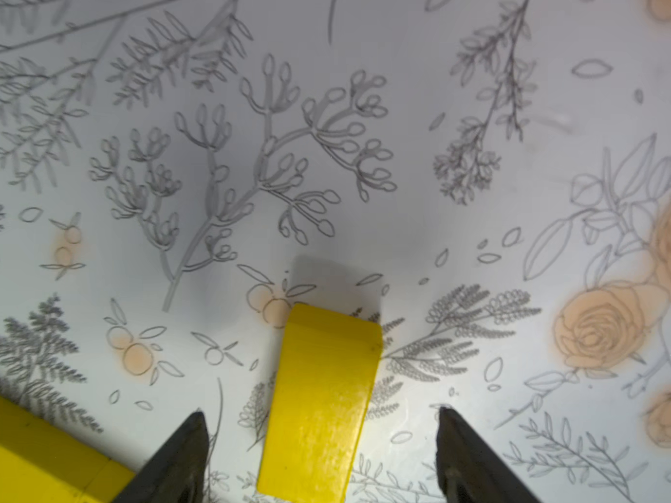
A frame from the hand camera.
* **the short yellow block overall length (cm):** 6.3
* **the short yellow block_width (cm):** 3.0
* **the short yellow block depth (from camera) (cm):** 10.1
